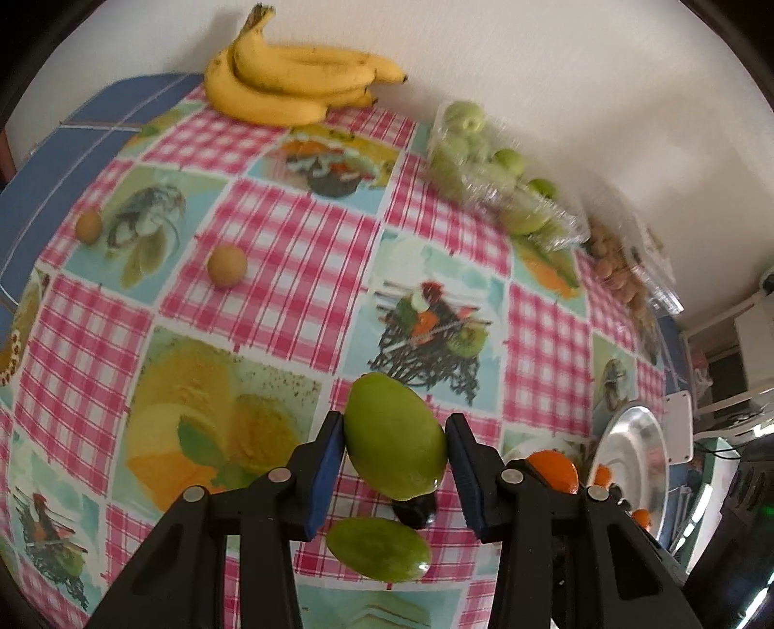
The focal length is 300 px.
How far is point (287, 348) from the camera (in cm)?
16.9
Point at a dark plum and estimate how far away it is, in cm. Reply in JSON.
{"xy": [415, 513], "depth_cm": 14.4}
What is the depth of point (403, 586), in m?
0.142
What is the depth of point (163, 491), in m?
0.115
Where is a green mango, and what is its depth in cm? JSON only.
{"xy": [394, 438], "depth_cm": 10.3}
